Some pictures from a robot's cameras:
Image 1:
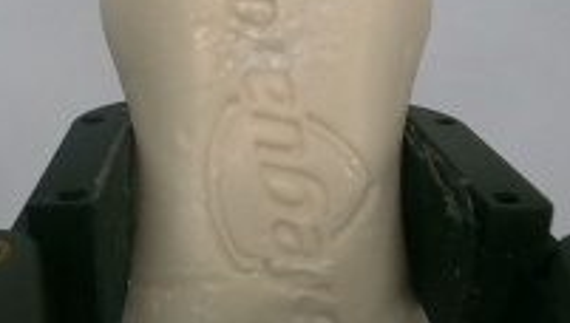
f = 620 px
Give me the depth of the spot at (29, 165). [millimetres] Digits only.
202
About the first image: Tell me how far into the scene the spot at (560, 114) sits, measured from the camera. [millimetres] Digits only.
231
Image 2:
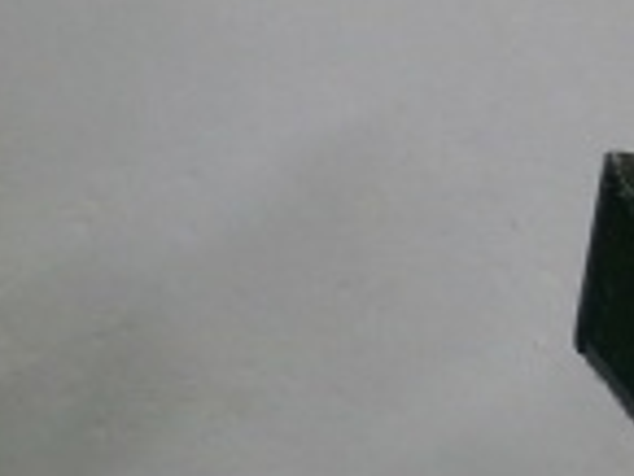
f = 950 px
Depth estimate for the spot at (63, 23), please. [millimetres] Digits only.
155
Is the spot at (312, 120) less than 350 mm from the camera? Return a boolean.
true
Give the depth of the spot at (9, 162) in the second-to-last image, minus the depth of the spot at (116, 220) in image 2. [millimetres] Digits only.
58
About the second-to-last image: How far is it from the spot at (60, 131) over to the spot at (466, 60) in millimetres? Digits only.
147
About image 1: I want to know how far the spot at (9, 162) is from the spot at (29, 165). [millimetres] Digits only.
7
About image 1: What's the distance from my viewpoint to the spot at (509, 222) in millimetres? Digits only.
76
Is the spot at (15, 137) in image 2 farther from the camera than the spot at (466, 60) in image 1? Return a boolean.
false
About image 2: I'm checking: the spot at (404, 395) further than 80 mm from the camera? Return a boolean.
true
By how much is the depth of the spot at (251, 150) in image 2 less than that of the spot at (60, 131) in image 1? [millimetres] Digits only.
50
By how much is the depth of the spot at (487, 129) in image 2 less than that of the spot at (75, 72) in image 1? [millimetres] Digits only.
41
